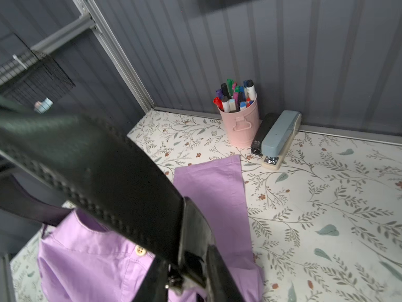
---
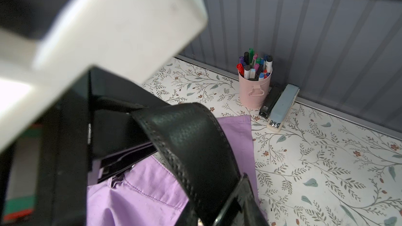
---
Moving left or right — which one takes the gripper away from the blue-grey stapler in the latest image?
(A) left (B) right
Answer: (A) left
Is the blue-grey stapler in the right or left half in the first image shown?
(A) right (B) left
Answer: (A) right
